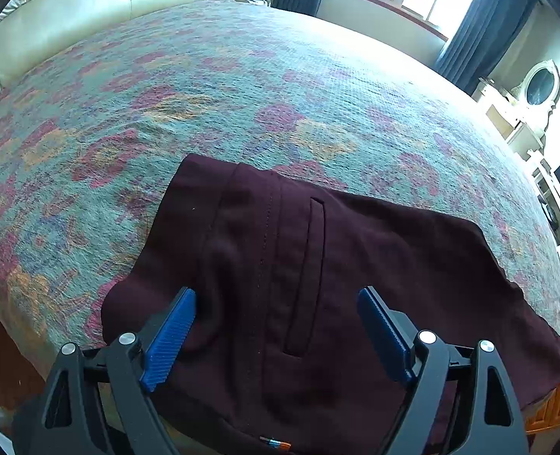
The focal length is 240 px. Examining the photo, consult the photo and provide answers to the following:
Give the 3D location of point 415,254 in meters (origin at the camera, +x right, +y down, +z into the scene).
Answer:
(0.112, 0.022, 0.168)

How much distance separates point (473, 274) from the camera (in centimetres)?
16.1

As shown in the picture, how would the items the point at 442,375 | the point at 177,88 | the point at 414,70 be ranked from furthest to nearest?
1. the point at 414,70
2. the point at 177,88
3. the point at 442,375

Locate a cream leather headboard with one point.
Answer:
[64, 21]

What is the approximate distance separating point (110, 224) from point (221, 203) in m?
0.089

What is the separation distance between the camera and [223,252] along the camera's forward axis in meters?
0.133

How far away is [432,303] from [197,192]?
19.7cm

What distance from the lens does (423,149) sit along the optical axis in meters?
0.291

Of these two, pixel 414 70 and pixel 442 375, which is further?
pixel 414 70

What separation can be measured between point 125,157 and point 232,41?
16.59 inches

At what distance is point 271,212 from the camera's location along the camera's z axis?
5.89 inches

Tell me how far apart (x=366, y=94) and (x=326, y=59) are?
17.8 centimetres

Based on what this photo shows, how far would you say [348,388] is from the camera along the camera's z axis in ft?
0.363

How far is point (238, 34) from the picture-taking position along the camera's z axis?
1.457 ft

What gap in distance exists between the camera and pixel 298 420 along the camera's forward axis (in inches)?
3.88

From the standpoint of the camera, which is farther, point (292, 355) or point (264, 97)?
point (264, 97)

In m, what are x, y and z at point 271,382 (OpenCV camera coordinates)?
(-0.004, 0.085, 0.107)

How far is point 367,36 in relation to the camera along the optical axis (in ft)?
3.221

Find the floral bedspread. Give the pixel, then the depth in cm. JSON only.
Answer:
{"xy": [236, 86], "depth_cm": 26.9}
